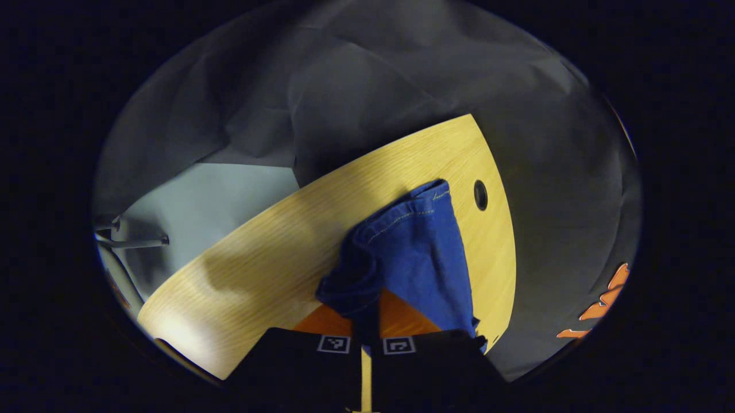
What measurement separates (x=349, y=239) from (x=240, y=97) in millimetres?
517

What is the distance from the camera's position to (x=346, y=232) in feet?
0.441

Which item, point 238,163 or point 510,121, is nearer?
point 510,121

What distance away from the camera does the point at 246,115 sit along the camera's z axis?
37.8 centimetres

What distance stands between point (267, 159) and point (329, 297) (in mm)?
679

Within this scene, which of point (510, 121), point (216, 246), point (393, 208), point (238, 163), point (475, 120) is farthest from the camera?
point (238, 163)

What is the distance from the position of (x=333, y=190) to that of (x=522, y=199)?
1.426ft

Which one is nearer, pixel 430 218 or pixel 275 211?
pixel 275 211

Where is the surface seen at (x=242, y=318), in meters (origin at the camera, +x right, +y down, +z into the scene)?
(-0.088, 0.087, 0.085)

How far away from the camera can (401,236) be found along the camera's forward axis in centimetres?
15.2

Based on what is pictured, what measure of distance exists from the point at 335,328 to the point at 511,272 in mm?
526

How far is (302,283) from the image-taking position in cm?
11.3

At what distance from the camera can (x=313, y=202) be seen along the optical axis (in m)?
0.124

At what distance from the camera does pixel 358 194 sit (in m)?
0.143

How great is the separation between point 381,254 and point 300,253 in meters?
0.062

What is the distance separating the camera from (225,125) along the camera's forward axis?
38.3 cm

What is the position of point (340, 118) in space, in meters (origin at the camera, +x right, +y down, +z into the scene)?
(-0.066, -0.253, 0.394)

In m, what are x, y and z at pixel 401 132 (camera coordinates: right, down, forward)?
(0.083, -0.211, 0.403)

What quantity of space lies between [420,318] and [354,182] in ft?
0.386

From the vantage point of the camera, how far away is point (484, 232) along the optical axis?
26.5 cm

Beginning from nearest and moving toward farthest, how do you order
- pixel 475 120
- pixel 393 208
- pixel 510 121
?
pixel 393 208 < pixel 510 121 < pixel 475 120

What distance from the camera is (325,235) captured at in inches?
4.97
